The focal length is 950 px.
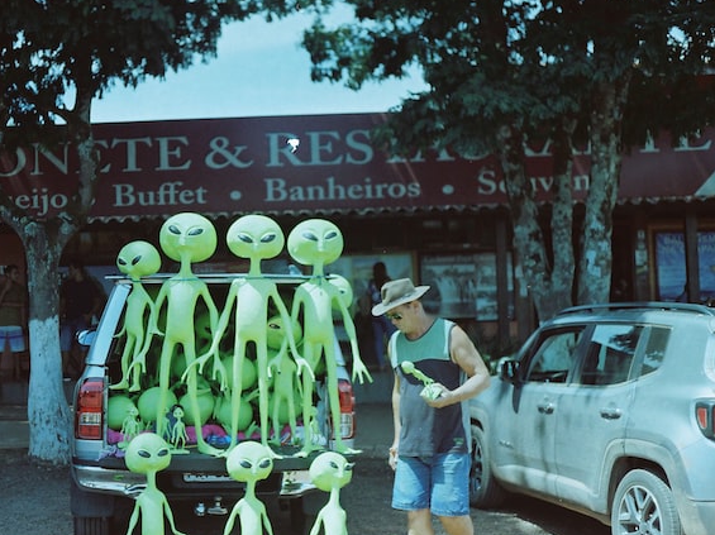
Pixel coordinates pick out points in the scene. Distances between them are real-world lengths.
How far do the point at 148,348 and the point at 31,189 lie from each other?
7959 millimetres

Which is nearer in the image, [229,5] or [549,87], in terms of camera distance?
[549,87]

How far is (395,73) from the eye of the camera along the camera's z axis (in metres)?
10.9

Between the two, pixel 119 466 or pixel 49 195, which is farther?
pixel 49 195

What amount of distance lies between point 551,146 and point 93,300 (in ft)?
22.6

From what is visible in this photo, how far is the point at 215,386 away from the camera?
6.07 meters

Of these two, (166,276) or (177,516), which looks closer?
(166,276)

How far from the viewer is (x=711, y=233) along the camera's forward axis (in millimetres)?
15051

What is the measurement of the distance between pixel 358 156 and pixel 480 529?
23.4 ft

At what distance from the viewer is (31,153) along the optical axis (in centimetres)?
1305

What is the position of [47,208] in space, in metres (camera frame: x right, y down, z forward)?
(-4.25, -0.82, 13.01)

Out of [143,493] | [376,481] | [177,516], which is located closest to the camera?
[143,493]

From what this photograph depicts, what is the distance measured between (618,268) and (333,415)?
1099 cm

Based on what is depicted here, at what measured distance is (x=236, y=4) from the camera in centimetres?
1142

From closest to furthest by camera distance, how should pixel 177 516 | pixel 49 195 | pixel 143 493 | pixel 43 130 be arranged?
pixel 143 493 < pixel 177 516 < pixel 43 130 < pixel 49 195

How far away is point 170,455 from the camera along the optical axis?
17.4 ft

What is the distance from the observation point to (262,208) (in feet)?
42.7

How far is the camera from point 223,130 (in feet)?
43.4

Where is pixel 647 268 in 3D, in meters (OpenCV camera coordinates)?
(4.65, 0.02, 15.17)

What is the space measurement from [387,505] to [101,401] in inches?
117

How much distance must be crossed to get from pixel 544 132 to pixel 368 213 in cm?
309

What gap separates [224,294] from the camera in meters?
6.50

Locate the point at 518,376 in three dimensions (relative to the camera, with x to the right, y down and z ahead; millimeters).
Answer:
(1220, 826, 7184)
